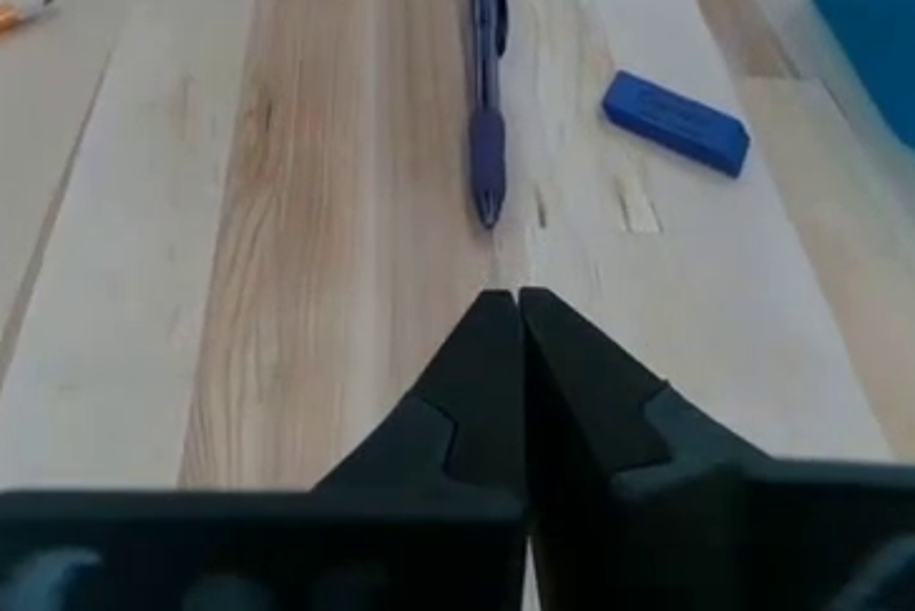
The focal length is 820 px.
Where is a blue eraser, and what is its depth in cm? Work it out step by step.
Position in the image: (664, 116)
Edges: (606, 91), (744, 152)
Apparent span = √((744 - 606)² + (152 - 91)²) = 151 px
Actual span ≈ 5.0 cm
Depth = focal length × actual span / apparent span = 820 × 5.0 / 151 = 27.2 cm
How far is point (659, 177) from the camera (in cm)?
26.7
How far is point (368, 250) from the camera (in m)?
0.23
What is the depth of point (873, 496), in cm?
3.5
